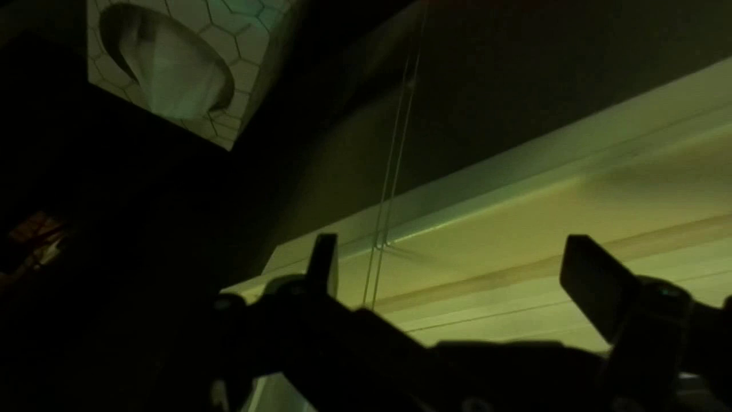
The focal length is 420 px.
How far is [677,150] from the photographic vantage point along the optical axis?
0.190 m

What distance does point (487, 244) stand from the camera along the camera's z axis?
10.33 inches

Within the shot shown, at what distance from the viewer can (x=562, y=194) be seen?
0.223m

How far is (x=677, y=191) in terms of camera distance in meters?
0.203

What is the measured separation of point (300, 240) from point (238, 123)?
0.541 ft

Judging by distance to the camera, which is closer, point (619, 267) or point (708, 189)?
point (619, 267)

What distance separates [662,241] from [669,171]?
0.050m

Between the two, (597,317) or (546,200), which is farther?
(546,200)

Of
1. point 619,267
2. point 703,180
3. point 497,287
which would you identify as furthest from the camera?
point 497,287

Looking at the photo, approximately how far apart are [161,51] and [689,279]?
1.139 feet

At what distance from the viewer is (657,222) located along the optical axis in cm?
21.9

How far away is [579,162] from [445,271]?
115 millimetres

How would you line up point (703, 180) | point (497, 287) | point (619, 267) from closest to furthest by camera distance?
point (619, 267)
point (703, 180)
point (497, 287)

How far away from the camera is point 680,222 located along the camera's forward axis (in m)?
0.217

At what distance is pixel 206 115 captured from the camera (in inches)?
12.12

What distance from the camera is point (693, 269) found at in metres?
0.223

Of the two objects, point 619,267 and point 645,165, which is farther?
point 645,165

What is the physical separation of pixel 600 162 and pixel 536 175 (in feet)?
0.105

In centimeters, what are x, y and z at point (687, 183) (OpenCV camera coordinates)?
(15.1, -1.2, 19.9)

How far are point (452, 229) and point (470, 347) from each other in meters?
0.169

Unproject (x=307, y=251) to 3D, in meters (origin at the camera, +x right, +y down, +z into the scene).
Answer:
(-0.059, 0.042, 0.400)

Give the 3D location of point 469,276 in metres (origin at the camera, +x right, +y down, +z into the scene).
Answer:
(0.069, 0.047, 0.288)

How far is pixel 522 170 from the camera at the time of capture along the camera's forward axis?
0.791 feet
